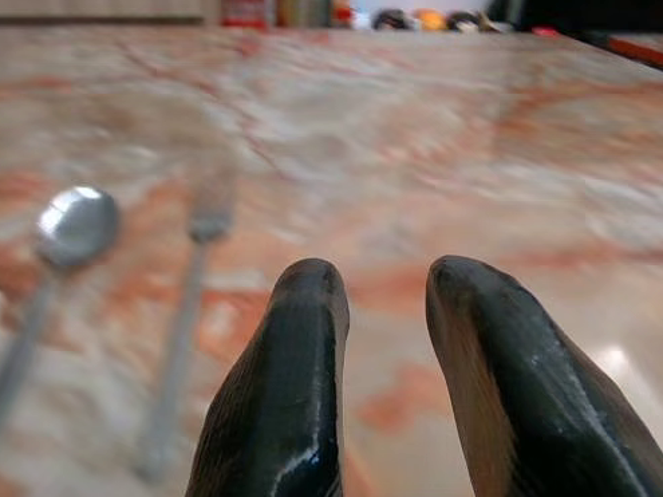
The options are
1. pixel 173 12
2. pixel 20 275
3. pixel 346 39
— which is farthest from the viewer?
pixel 173 12

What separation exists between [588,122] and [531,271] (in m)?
0.292

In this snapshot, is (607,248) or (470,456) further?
(607,248)

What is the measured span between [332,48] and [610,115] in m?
0.384

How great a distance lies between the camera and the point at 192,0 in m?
0.968

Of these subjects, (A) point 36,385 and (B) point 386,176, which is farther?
(B) point 386,176

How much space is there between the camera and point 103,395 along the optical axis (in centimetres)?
19.8

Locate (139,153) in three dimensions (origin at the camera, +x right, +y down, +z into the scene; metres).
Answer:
(-0.142, -0.070, 0.401)

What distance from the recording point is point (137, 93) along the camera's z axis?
0.542 meters

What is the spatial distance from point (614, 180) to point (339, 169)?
0.194 m

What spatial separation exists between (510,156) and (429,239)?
16.0 cm

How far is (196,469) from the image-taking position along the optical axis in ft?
0.204

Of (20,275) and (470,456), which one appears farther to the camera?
(20,275)

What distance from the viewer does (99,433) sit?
183mm

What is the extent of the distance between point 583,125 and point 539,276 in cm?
28.3

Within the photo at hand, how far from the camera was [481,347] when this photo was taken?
72 millimetres

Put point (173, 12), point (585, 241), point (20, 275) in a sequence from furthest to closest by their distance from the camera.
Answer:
point (173, 12), point (585, 241), point (20, 275)

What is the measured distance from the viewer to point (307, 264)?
0.103 meters

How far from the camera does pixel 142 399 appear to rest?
0.644 feet

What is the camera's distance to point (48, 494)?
16.4cm

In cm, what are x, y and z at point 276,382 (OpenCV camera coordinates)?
(-0.6, 1.6, 6.4)

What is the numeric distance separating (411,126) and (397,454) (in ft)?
1.139

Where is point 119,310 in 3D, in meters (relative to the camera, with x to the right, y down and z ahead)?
(-0.093, 0.027, 0.239)
